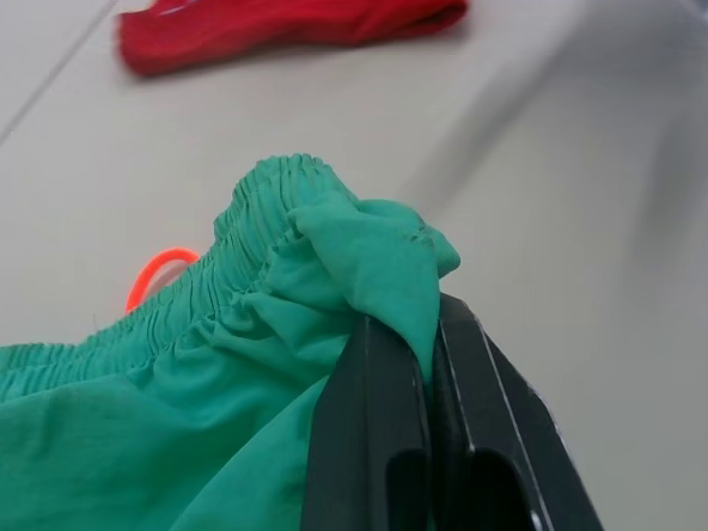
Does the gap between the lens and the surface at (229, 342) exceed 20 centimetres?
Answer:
no
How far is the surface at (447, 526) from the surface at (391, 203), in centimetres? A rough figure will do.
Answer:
About 6 centimetres, straight-line.
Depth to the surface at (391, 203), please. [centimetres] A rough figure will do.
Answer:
It's about 10 centimetres away.
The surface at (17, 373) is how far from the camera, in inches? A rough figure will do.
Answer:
5 inches.
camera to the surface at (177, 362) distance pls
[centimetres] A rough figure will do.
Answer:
The camera is 11 centimetres from the surface at (177, 362).
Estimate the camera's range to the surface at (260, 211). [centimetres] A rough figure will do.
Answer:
12 centimetres, roughly.
